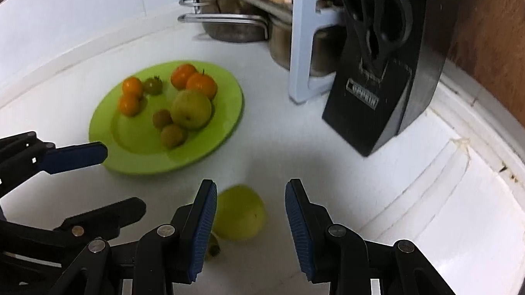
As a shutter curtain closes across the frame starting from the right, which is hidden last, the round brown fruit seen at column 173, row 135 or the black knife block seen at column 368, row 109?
The round brown fruit

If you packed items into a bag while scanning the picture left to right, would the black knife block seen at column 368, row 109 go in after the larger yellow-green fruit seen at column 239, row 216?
Yes

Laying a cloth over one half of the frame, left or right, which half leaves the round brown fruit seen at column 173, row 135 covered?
Left

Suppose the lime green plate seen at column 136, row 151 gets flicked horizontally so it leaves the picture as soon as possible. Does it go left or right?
Left

